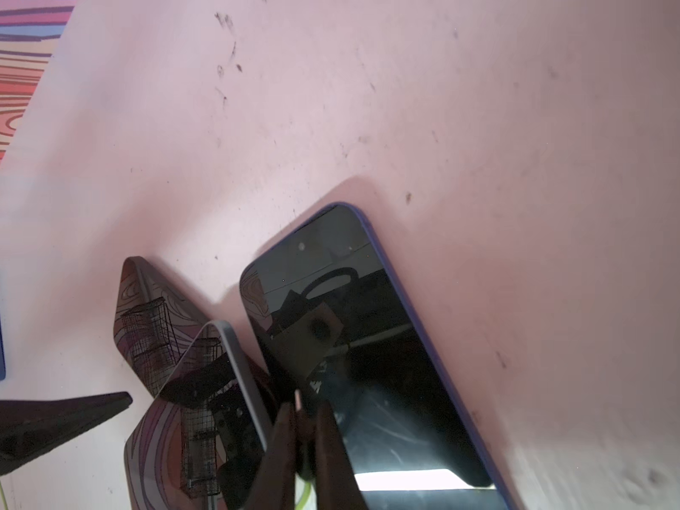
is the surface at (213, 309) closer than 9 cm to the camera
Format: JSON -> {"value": false}
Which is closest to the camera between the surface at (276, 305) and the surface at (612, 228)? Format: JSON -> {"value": "surface at (612, 228)"}
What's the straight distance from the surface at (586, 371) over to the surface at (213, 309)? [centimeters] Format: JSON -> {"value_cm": 16.2}
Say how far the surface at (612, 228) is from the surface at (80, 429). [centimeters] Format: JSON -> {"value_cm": 27.1}
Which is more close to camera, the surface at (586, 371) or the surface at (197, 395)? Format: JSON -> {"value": "surface at (586, 371)"}
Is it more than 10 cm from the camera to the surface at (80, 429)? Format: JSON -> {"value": true}
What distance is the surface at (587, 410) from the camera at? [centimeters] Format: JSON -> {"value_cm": 9.2}
